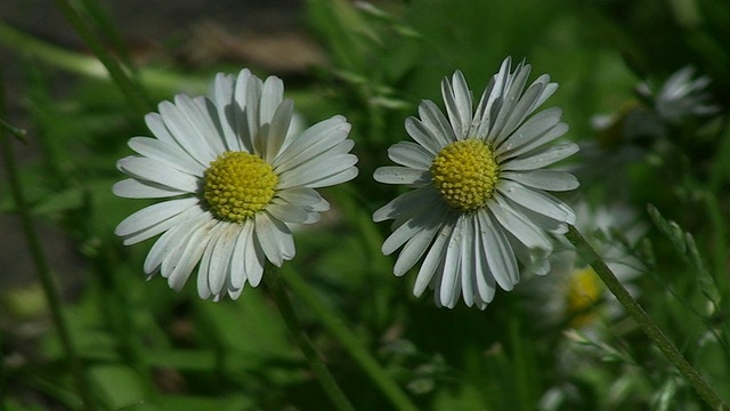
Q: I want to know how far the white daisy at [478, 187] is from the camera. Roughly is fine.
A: 0.15 metres
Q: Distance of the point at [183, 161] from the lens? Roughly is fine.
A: 0.16 metres
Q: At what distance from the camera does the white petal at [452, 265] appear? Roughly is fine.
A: 0.14 metres
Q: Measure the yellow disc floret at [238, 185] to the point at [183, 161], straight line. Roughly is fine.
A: 0.01 metres
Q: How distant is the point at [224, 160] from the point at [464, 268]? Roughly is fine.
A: 0.03 metres
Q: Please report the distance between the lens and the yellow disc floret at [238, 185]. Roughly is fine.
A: 0.15 metres
